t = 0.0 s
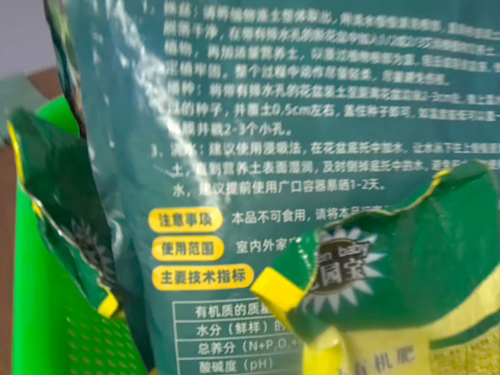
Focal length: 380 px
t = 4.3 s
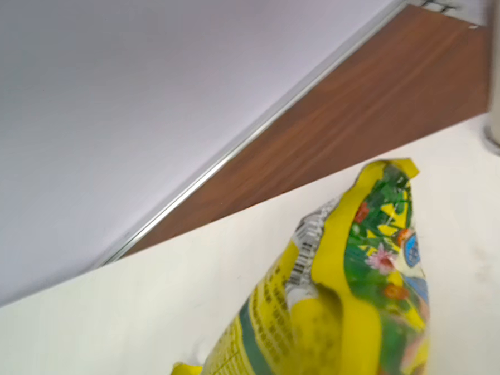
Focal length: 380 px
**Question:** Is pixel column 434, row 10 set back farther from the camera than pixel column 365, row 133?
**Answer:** yes

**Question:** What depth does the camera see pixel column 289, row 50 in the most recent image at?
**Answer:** 35.4 centimeters

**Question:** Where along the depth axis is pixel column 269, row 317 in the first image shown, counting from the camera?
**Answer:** 15.9 centimeters

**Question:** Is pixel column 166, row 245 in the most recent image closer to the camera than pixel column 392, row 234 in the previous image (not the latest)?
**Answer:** no

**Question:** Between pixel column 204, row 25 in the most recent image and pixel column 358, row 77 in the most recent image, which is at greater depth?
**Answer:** pixel column 358, row 77 in the most recent image

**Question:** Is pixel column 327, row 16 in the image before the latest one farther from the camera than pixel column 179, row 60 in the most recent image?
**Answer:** no

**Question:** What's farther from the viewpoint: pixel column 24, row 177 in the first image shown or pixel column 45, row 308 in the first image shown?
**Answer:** pixel column 45, row 308 in the first image shown

